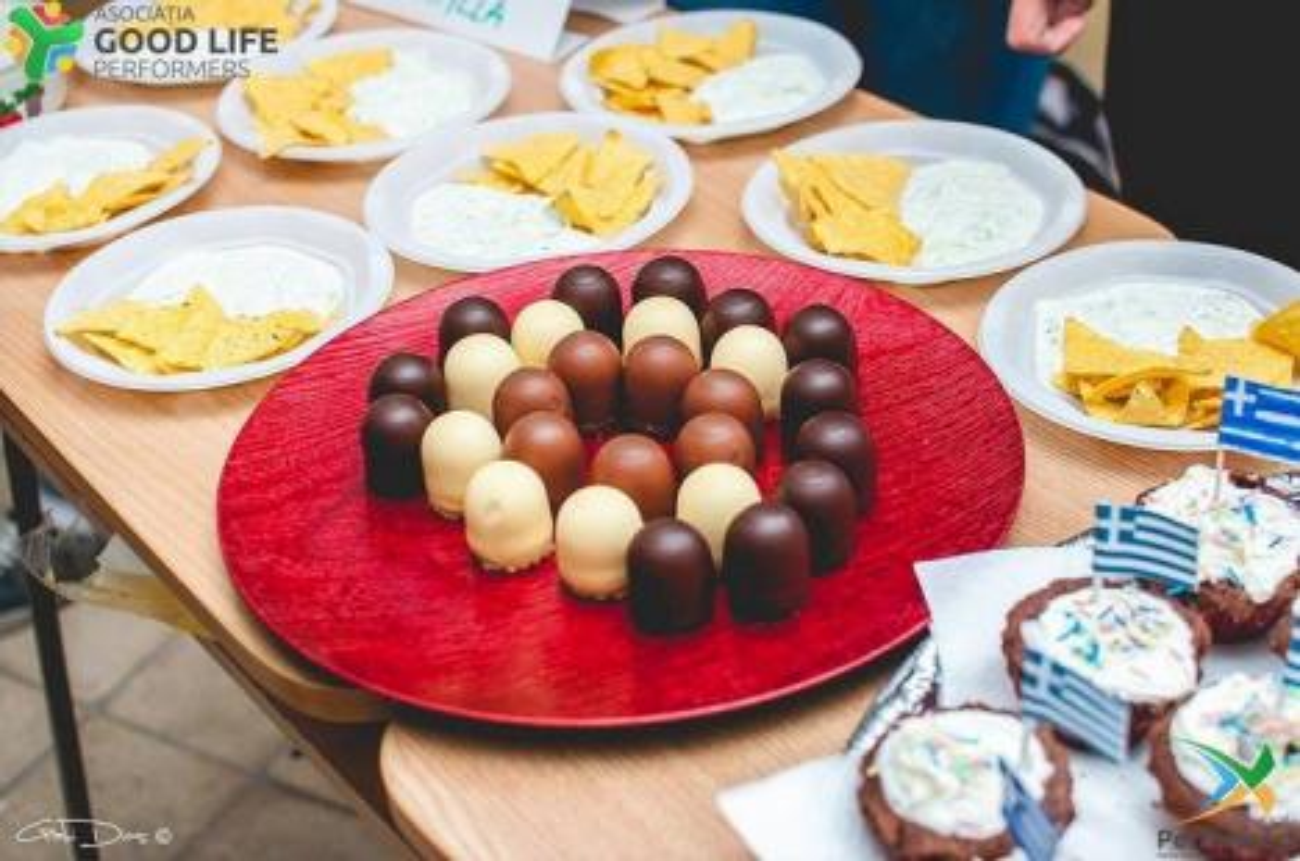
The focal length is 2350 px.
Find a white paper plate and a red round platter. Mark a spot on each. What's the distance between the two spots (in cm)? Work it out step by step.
White paper plate: pixel (218, 237), depth ≈ 145.2 cm
Red round platter: pixel (551, 637), depth ≈ 108.2 cm
Gap in the image plane ≈ 30.9 cm
Depth gap = 145.2 - 108.2 = 37.0 cm
Distance = √(gap in the image plane² + depth gap²) = √(30.9² + 37.0²) = 48.2 cm
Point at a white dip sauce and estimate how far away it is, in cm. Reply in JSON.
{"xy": [248, 281], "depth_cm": 140.1}
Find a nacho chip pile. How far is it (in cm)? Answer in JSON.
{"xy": [668, 70], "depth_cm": 159.9}
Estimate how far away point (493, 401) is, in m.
1.20
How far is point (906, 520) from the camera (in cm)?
113.5
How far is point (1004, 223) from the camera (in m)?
1.41
